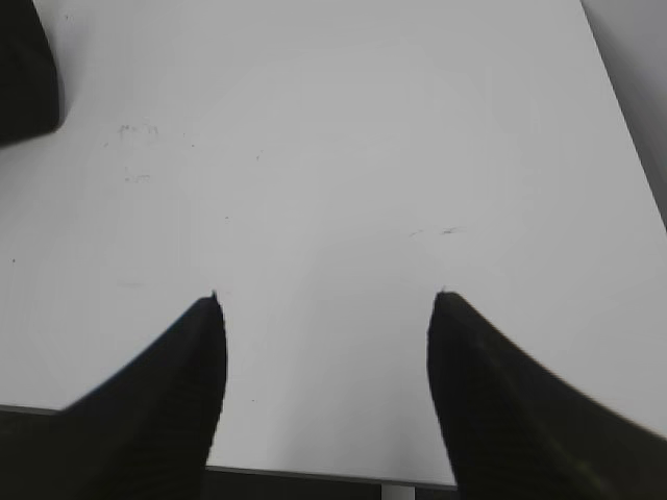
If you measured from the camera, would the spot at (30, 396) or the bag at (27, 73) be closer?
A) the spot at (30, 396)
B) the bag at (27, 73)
A)
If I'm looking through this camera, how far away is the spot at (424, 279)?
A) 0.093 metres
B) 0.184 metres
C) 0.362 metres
C)
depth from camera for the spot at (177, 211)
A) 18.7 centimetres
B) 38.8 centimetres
B)
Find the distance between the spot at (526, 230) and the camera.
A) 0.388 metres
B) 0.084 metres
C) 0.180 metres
A)
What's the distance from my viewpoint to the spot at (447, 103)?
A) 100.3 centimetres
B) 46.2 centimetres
B)
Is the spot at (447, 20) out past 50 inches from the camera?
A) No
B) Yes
A)
